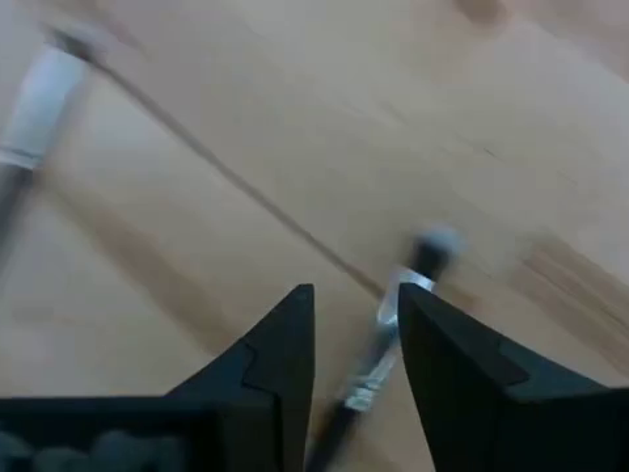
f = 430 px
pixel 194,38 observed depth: 13.4 centimeters
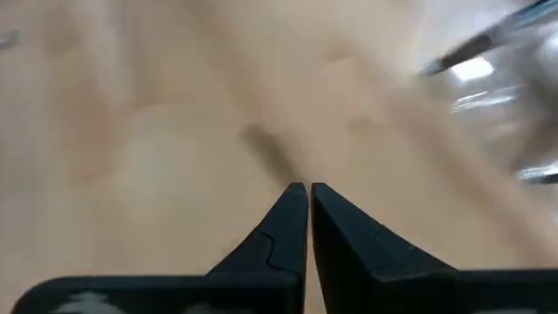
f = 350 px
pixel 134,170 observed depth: 25.3 centimeters
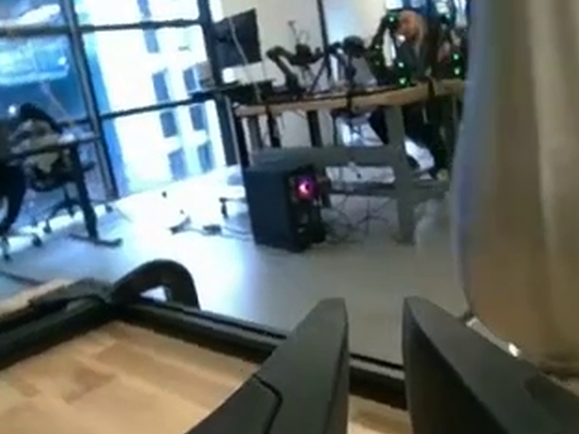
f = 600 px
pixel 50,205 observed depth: 451.5 centimeters
